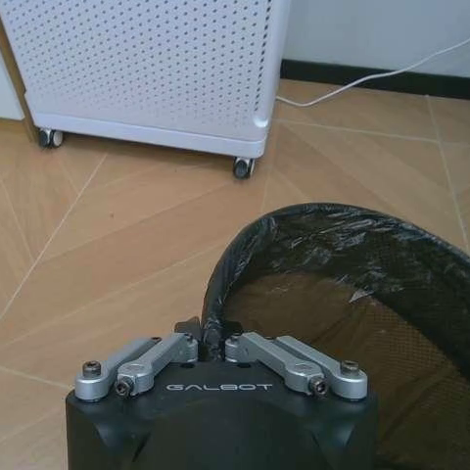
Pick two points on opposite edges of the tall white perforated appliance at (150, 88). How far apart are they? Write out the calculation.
Real size: about 54.1 cm
Edges: (25, 88), (275, 88)
Size in the image = 275 - 25 = 250 px
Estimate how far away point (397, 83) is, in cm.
109.7
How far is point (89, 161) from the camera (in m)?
0.930
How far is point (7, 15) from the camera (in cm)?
73.5
